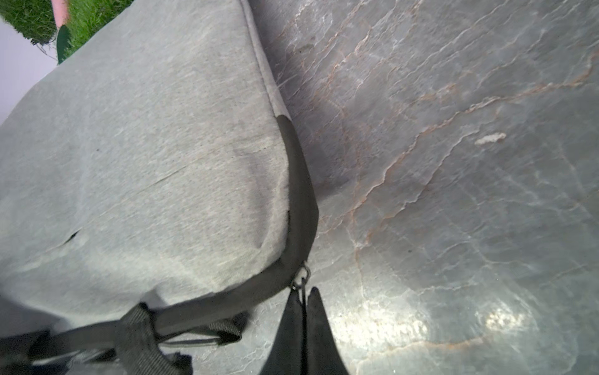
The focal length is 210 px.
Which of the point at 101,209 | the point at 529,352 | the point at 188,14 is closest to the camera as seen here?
the point at 529,352

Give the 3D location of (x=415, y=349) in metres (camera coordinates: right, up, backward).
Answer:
(0.071, -0.094, -0.128)

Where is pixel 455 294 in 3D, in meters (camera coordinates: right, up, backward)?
(0.089, -0.058, -0.120)

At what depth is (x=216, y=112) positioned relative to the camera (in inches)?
5.31

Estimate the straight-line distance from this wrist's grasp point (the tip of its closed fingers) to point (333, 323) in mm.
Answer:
75

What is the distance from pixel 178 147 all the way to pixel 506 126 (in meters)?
0.188

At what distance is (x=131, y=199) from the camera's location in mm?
134

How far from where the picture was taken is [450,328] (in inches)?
4.73

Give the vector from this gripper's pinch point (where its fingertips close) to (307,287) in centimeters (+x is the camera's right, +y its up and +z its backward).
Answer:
(0.6, -2.3, -6.6)

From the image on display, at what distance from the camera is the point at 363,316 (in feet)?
0.467

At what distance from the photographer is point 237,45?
15.2cm

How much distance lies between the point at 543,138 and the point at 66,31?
51.9 cm

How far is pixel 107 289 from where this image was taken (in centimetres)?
13.8

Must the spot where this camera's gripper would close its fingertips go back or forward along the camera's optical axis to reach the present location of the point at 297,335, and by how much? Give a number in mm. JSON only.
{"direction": "back", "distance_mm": 28}

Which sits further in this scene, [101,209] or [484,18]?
[101,209]

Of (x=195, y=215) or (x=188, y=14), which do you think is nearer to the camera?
(x=195, y=215)

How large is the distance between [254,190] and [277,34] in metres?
0.143

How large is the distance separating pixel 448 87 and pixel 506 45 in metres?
0.031

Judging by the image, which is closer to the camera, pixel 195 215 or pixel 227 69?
pixel 195 215

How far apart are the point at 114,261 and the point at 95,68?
0.567 feet

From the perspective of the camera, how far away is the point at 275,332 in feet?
0.573

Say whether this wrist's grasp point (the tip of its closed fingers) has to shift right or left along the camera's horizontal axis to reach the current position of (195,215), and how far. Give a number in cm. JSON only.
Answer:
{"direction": "left", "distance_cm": 5.6}

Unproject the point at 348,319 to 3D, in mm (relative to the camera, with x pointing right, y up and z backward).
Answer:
(34, -88, -147)

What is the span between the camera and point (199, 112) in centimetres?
13.7

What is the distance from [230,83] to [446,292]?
181 mm

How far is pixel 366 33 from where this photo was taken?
0.490ft

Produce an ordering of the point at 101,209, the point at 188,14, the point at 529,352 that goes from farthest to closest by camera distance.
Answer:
the point at 188,14 > the point at 101,209 > the point at 529,352
